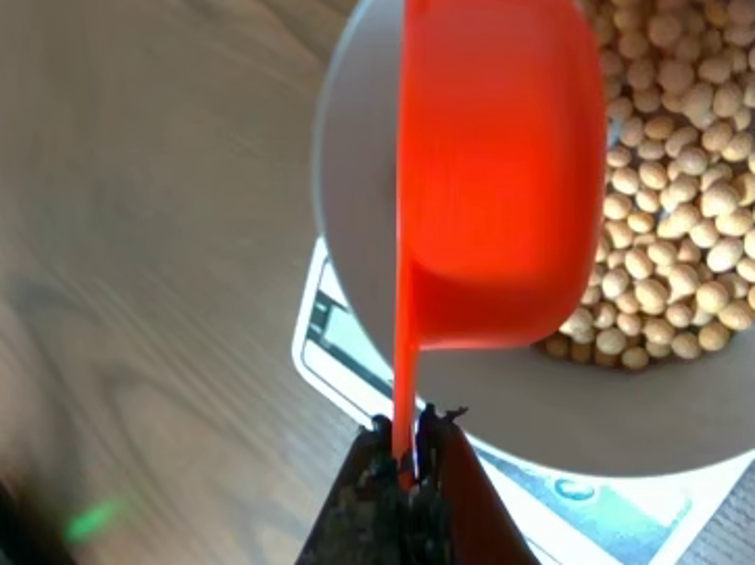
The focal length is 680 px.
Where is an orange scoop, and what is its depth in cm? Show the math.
Position in the image: (501, 149)
Opposite edges: (399, 216), (597, 221)
Size in the image = sqrt((597 - 399)**2 + (221 - 216)**2) = 198 px
Actual size ~ 2.8 cm
Distance from the camera = focal length * actual size / size in the image = 680 * 2.8 / 198 = 9.6 cm
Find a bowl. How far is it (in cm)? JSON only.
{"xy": [676, 418], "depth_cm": 14.2}
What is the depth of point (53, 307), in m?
0.398
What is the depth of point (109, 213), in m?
0.353
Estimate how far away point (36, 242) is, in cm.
39.6
